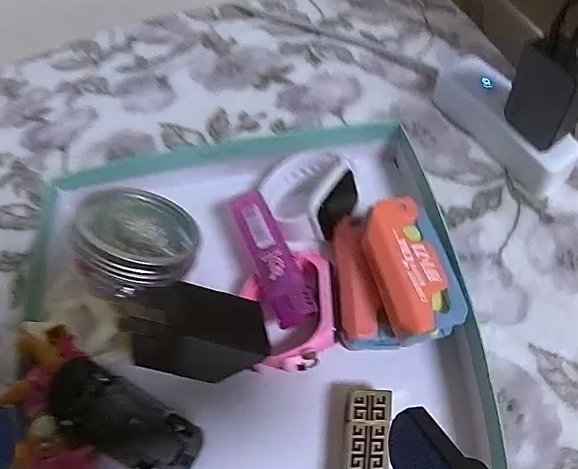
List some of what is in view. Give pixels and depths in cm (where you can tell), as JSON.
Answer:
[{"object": "metal-lidded jar", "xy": [134, 232], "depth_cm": 21.9}, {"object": "small doll", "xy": [42, 368]}, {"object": "pink watch", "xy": [297, 337], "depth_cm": 21.8}, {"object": "orange pack", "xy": [399, 272], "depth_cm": 20.4}, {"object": "white power strip", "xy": [480, 93], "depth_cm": 29.9}, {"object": "black charger", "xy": [550, 85], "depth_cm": 22.9}]

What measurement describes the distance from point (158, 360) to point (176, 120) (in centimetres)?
20.9

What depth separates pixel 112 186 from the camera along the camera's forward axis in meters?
0.282

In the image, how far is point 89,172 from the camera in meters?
0.271

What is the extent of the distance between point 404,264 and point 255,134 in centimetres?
16.2

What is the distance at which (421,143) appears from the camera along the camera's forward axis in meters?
0.310

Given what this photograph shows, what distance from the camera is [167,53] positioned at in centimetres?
38.9

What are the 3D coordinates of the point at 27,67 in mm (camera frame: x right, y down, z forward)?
(-272, -190, 407)

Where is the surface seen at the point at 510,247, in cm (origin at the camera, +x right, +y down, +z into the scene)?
(14.0, 0.5, 26.1)

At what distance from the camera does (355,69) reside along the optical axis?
35.9cm

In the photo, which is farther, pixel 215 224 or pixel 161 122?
pixel 161 122

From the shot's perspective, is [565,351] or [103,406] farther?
[565,351]

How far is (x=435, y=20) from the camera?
1.333 ft

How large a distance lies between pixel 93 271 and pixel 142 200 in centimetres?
5.6

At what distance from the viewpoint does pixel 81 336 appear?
0.205 m

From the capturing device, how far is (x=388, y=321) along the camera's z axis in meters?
0.215

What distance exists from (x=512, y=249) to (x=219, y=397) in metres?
0.196
